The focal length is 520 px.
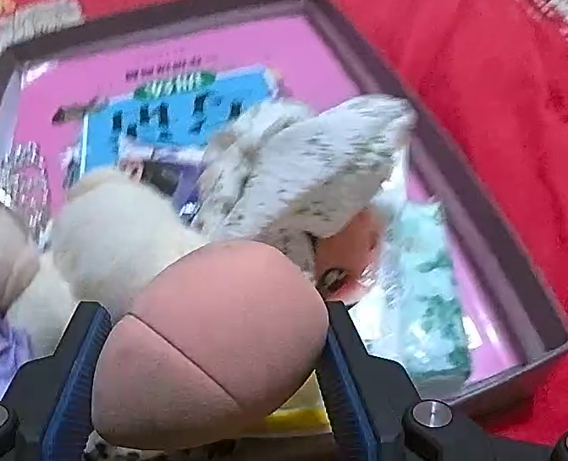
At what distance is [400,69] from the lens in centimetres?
29.7

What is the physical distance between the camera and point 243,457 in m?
0.138

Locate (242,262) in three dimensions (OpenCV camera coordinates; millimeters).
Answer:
(-8, 6, 103)

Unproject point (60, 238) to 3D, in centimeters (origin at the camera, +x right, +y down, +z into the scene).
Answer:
(-6.8, 0.3, 15.0)

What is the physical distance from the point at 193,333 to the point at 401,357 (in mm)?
79

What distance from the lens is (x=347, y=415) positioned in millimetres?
91

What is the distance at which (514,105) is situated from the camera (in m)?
0.259

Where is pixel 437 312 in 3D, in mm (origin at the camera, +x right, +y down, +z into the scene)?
(49, 27, 161)

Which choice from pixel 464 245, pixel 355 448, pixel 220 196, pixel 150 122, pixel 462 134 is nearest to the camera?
pixel 355 448

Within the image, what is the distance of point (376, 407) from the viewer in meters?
0.086

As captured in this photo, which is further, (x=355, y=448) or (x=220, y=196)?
(x=220, y=196)

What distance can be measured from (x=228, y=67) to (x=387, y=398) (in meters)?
0.268

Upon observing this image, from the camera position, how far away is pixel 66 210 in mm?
152

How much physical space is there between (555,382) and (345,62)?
0.220 meters

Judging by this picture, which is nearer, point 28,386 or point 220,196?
point 28,386

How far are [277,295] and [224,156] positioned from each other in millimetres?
74

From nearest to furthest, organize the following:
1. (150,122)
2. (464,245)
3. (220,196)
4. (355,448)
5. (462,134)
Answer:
(355,448) < (220,196) < (464,245) < (462,134) < (150,122)

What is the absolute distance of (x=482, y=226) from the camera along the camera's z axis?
0.198m

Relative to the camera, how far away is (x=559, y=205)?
0.214m

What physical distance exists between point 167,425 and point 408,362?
0.264ft

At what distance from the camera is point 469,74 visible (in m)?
0.276

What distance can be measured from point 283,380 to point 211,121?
0.203 meters

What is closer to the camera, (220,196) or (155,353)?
(155,353)
